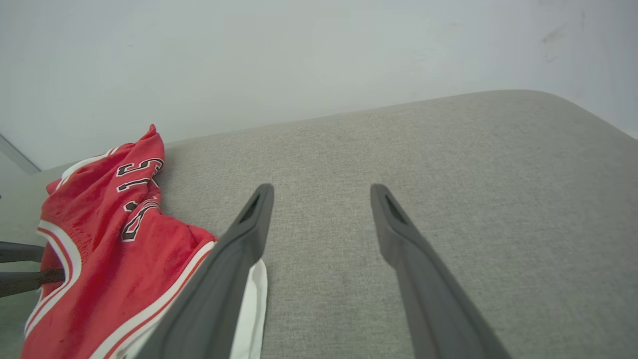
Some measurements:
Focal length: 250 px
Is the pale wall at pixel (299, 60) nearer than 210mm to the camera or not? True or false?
False.
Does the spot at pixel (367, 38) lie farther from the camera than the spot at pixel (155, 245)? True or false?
True.
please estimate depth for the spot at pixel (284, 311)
Estimated at 175mm.
